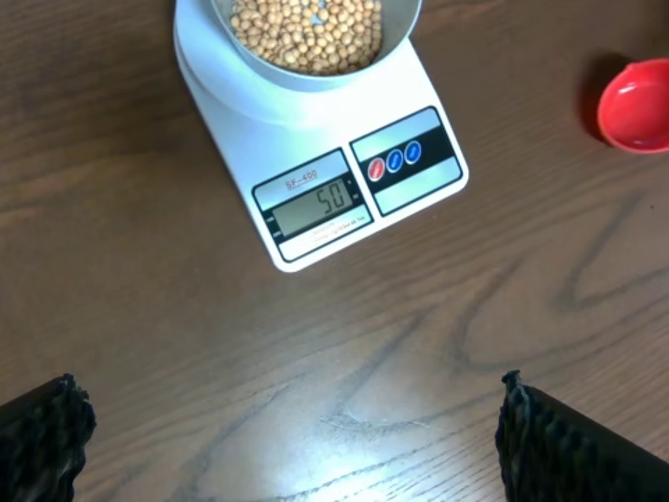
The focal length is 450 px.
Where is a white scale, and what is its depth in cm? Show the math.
Position in the image: (343, 155)
Edge pixels: (218, 145), (415, 50)
Size in pixels = sqrt((415 - 218)**2 + (145 - 50)**2) = 219 px
Actual size ~ 15.1 cm
Depth = focal length * actual size / size in pixels = 450 * 15.1 / 219 = 31.0 cm
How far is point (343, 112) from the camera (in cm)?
30.0
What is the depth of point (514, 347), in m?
0.330
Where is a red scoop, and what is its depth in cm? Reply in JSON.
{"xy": [655, 105], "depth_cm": 33.9}
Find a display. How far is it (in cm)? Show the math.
Position in the image: (325, 201)
Edge pixels: (278, 223), (347, 192)
Size in pixels = sqrt((347 - 278)**2 + (223 - 192)**2) = 76 px
Actual size ~ 5.1 cm
Depth = focal length * actual size / size in pixels = 450 * 5.1 / 76 = 30.2 cm
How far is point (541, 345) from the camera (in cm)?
33.3
